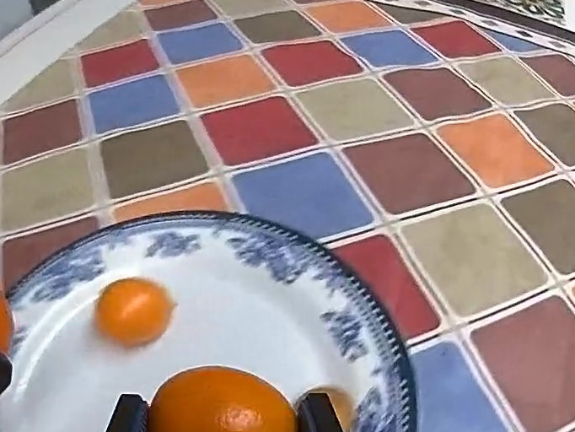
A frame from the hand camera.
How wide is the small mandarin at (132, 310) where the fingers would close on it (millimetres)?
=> ~36 millimeters
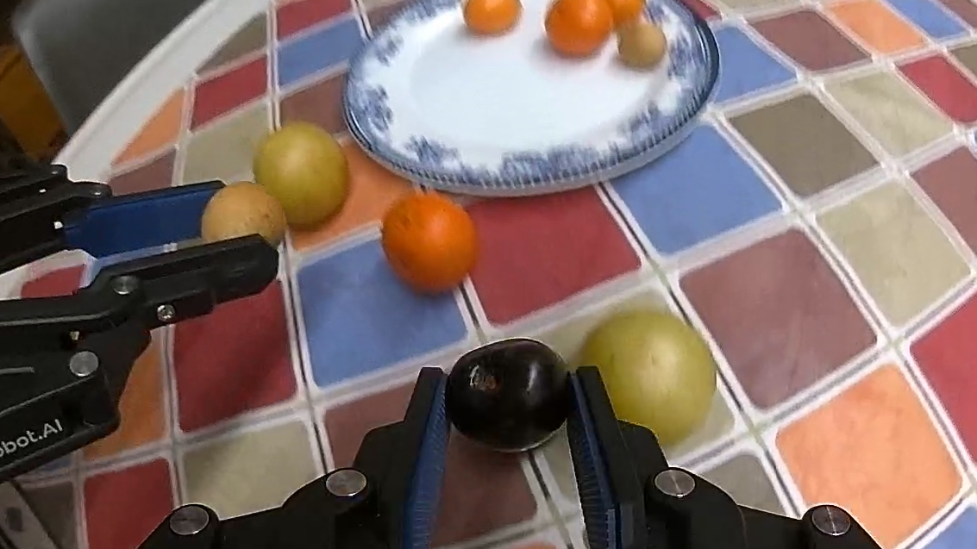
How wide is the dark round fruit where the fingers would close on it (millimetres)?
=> ~26 millimeters
